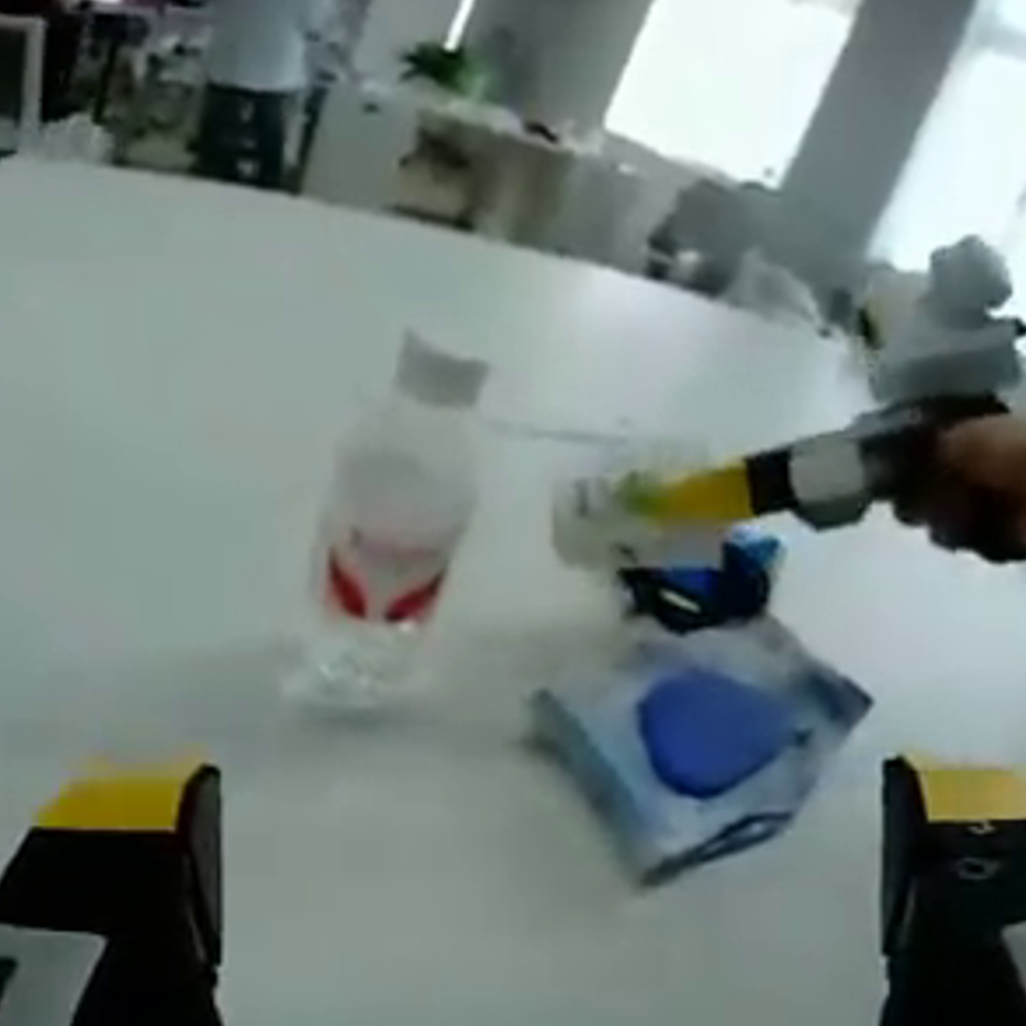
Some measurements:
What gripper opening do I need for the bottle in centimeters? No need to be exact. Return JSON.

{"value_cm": 5}

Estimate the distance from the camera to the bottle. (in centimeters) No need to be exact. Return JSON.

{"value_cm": 26}

